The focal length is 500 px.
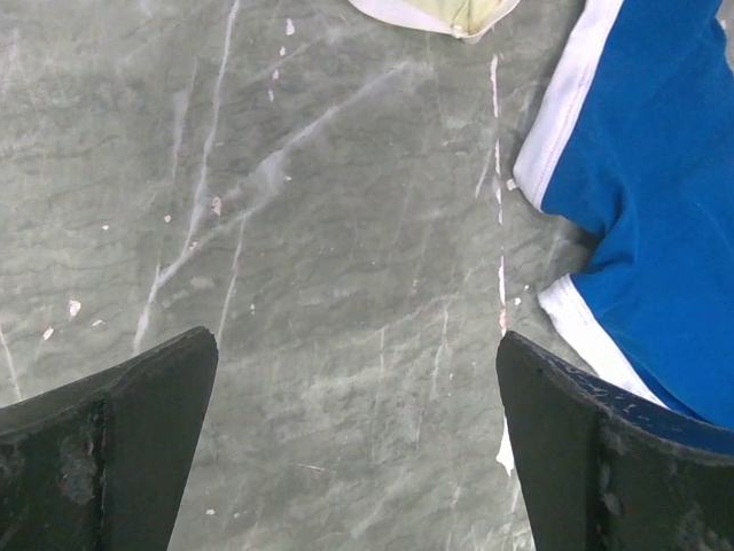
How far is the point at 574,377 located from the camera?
4.03 inches

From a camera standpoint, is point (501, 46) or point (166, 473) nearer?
point (166, 473)

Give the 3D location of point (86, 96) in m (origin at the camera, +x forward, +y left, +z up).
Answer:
(0.189, 0.107, 0.068)

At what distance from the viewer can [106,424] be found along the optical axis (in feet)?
0.29

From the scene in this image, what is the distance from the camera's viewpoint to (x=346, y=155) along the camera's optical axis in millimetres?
223

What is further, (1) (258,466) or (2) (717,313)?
(2) (717,313)

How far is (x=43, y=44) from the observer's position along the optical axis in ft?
0.60

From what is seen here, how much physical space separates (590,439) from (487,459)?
0.19 m

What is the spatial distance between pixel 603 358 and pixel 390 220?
136 mm

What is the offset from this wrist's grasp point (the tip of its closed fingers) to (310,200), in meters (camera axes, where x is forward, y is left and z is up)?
(0.070, 0.021, 0.051)

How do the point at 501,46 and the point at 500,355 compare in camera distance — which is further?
the point at 501,46

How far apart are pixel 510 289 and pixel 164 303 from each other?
0.17 m

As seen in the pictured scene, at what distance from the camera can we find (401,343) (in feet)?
0.78

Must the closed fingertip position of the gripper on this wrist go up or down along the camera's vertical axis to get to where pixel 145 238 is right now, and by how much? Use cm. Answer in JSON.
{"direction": "up", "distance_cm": 3.3}

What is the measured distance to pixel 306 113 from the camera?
0.709ft

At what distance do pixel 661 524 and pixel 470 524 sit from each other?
0.21 meters

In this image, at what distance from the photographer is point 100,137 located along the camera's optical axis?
192mm

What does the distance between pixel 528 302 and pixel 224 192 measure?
0.525 ft

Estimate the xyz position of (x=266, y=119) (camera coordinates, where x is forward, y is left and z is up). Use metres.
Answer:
(0.211, 0.043, 0.066)

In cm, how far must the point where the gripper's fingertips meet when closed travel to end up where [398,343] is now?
9.0

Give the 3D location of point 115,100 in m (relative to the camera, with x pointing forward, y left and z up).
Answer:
(0.192, 0.098, 0.068)

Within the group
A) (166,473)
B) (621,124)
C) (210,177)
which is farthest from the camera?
(621,124)

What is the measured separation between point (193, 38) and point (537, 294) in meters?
0.20

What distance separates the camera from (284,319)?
0.22 meters

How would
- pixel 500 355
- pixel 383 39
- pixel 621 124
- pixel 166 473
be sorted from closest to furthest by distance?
pixel 166 473 → pixel 500 355 → pixel 383 39 → pixel 621 124

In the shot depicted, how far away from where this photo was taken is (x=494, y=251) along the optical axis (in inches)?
9.83

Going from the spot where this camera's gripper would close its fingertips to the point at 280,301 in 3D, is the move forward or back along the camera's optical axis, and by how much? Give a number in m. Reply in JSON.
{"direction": "forward", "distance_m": 0.068}
